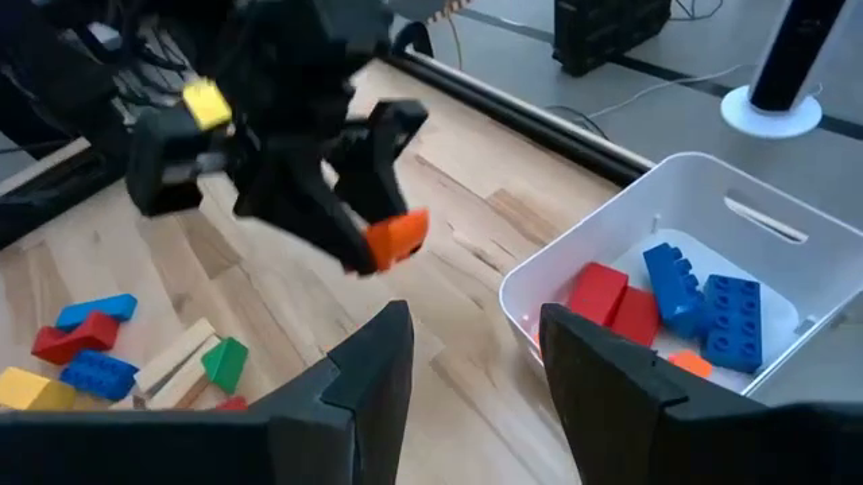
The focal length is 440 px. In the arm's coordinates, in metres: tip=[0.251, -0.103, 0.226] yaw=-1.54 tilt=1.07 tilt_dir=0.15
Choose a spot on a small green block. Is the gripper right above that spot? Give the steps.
Small green block: pixel (223, 361)
Where the gripper would land: below the picture
Gap right in the picture ≈ -0.240 m
Gap up in the picture ≈ 0.106 m
Picture right, in the arm's axes = (cos(yaw), sin(yaw)) = (cos(-1.54), sin(-1.54)) = (0.031, -1.000)
Picture up, in the arm's axes = (-sin(yaw), cos(yaw)) = (1.000, 0.031)
Move = gap right · picture right + gap up · picture up = -0.240 · (0.031, -1.000) + 0.106 · (1.000, 0.031) = (0.099, 0.243) m
New position = tip + move = (0.251, -0.103) + (0.099, 0.243) = (0.350, 0.140) m
Distance to move = √(0.099² + 0.243²) = 0.262 m
Lined up (within 0.02 m)? 0.262 ≥ 0.02, so no
